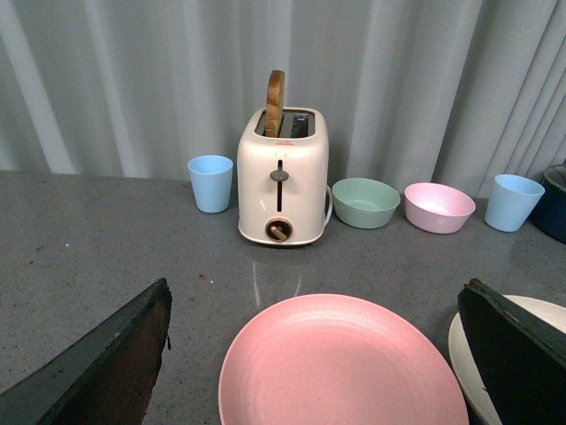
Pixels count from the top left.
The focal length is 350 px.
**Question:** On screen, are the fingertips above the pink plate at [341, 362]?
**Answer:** yes

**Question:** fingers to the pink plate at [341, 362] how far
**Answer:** 32.0 centimeters

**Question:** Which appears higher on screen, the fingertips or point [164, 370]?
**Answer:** the fingertips

